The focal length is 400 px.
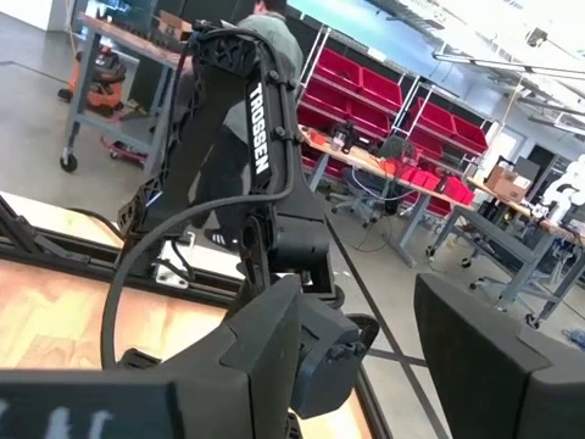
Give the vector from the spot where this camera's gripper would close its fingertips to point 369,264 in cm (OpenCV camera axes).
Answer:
(64.2, 35.8, 317.6)

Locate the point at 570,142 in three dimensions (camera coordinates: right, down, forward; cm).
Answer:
(383.0, -106.6, 509.7)

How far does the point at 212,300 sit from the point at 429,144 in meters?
4.366

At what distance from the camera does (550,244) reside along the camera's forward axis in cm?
299.1

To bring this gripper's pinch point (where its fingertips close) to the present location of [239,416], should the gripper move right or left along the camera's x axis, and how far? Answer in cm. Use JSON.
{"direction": "left", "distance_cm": 2.5}

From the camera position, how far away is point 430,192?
3326 mm

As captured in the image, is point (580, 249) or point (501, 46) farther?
point (501, 46)

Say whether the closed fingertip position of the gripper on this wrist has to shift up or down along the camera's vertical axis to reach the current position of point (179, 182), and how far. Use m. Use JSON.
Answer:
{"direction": "up", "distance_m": 0.067}

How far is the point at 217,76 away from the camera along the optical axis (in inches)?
17.42

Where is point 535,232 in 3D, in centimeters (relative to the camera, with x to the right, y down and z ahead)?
(210.7, 11.1, 323.8)

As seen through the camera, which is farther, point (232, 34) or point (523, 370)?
point (232, 34)

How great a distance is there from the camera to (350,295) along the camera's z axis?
267.5cm

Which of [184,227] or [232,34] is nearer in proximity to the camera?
[232,34]

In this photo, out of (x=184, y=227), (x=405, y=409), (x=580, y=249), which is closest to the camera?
(x=184, y=227)

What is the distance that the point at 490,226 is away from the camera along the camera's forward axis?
3.306m

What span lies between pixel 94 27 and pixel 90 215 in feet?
7.870

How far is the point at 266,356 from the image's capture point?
0.066 m

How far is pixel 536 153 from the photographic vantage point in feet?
16.738

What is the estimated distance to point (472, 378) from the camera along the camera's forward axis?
7.1cm

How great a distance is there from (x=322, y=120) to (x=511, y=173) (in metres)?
1.846

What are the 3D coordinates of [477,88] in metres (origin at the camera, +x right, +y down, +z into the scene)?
(2.559, -1.815, 5.241)

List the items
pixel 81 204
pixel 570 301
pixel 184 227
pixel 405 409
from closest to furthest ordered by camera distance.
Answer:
pixel 184 227
pixel 405 409
pixel 81 204
pixel 570 301

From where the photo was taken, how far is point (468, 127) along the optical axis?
4.728 meters

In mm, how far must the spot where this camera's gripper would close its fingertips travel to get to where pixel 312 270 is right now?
247

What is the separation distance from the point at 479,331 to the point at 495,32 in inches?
226.59

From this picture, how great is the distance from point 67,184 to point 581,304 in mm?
5153

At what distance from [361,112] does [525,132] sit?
8.631ft
